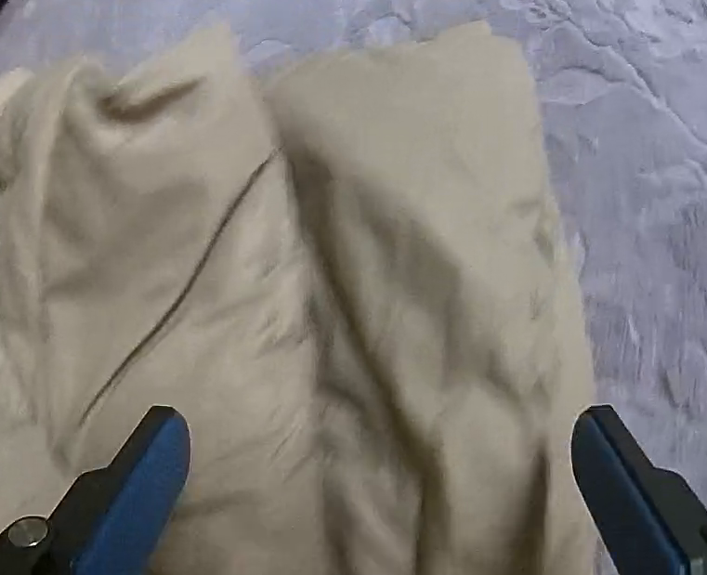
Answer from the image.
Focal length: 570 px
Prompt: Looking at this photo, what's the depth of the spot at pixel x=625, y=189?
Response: Approximately 18 centimeters.

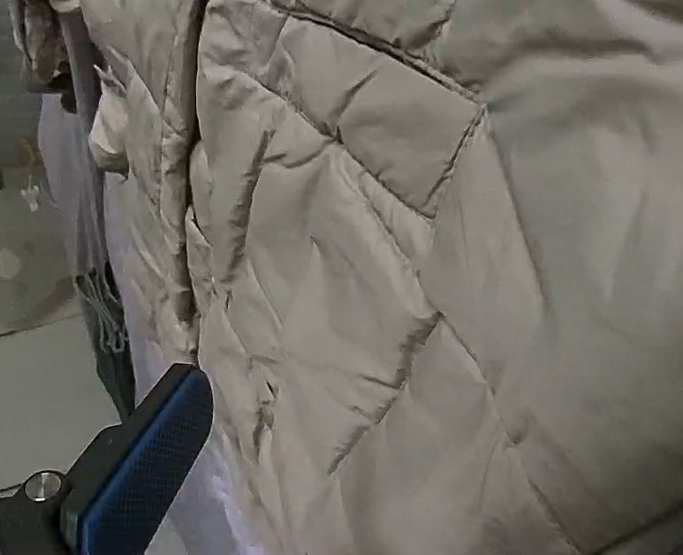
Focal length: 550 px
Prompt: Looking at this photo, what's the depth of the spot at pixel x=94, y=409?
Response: Approximately 208 centimeters.

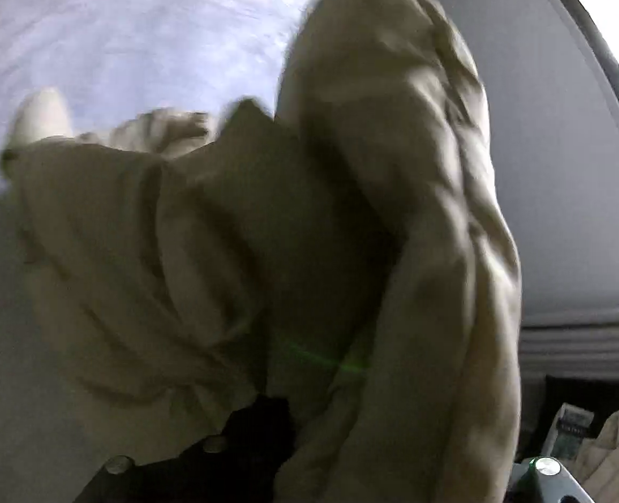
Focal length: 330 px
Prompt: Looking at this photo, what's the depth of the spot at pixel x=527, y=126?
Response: Approximately 81 centimeters.

